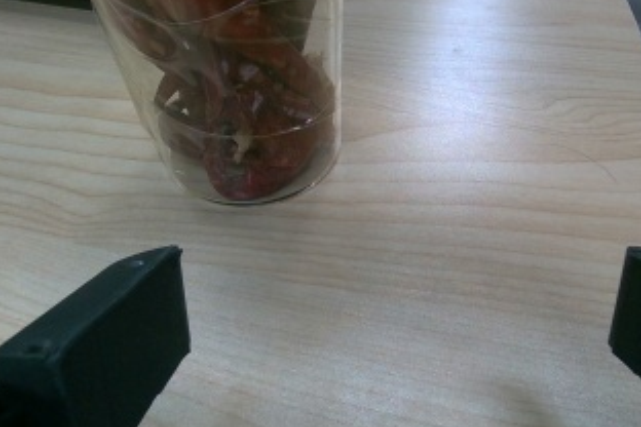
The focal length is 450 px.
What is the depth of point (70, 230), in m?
0.141
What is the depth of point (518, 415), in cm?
10.9
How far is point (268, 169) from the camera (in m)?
0.140
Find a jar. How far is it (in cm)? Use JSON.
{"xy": [227, 50], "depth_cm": 10.9}
